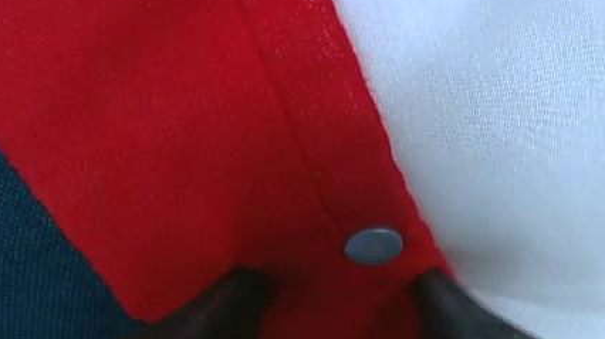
(1) how long is the thing, the snap stud
Solution: 1.5 cm
(2) What is the depth value of the snap stud?
Solution: 14.0 cm
